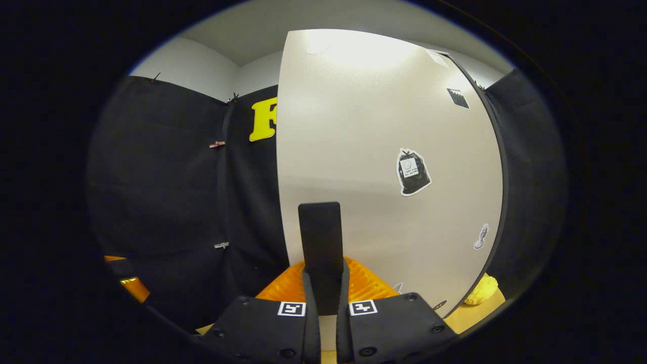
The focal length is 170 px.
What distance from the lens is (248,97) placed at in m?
0.745

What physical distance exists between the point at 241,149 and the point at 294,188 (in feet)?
2.421

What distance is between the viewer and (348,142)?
0.159 metres

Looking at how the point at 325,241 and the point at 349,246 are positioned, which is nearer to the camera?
the point at 325,241

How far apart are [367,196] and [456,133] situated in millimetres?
153

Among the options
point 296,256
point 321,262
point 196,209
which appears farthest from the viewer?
point 196,209

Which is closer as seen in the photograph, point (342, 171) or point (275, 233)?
point (342, 171)

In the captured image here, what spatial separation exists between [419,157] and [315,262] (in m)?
0.156

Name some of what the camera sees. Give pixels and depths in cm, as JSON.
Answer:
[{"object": "dark upright door handle", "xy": [320, 242], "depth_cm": 12.4}, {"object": "cabinet door", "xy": [384, 151], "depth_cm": 15.6}]

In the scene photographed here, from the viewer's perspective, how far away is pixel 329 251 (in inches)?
4.86

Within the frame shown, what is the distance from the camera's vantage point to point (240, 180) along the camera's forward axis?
73.8cm

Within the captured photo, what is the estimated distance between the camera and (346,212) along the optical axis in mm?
158

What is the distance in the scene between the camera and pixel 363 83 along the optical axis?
15.8 centimetres

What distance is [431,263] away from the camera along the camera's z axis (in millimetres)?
148

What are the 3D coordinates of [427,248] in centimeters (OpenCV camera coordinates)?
(12.2, 8.4, 14.9)

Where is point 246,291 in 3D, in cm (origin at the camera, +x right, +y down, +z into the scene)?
(-49.6, 76.3, 72.8)

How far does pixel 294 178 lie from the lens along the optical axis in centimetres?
16.1

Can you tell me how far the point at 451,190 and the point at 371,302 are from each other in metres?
0.163
